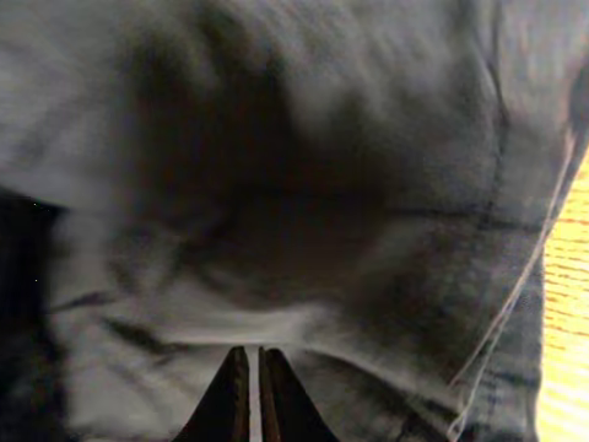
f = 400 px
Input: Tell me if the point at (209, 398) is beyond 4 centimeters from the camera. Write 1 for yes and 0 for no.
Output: 1
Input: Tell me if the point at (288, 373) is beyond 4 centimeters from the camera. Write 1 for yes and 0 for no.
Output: 1
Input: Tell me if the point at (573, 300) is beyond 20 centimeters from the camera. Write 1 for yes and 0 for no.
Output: 0
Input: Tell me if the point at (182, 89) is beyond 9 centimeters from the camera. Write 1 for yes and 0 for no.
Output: 1
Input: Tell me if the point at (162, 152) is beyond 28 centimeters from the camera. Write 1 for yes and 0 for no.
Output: 0
